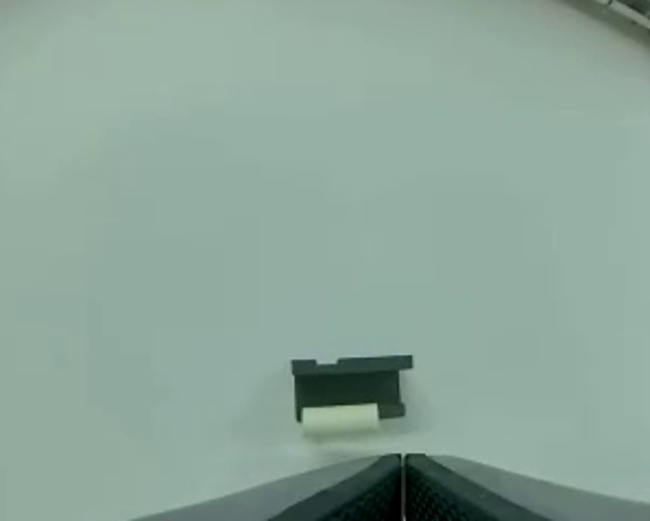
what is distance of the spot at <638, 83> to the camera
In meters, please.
0.921 meters.
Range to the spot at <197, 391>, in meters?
0.525 meters.
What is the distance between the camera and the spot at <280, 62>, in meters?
0.744 meters.
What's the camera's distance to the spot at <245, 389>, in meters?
0.529 meters.
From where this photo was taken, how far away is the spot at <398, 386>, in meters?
0.523 meters.
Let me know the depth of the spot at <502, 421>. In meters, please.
0.517 meters.
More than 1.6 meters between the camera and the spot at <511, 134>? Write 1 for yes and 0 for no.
0
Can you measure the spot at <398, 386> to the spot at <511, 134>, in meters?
0.680 meters.
